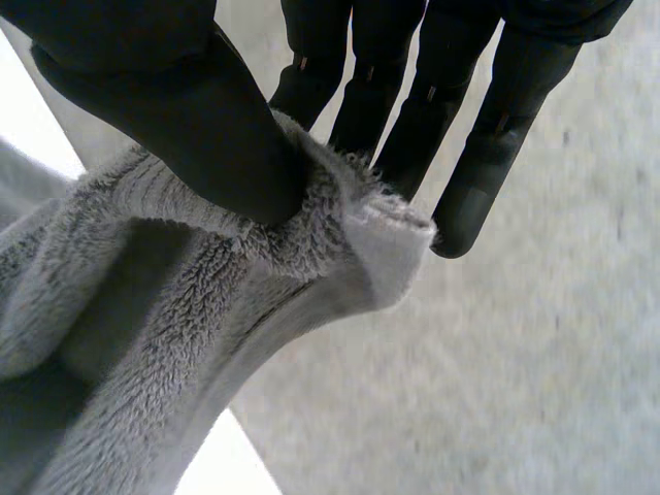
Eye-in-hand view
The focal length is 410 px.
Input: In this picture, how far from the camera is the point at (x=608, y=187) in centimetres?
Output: 53.5 cm
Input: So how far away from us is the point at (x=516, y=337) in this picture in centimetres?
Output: 55.8 cm
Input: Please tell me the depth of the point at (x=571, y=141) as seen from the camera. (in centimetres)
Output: 53.6 cm
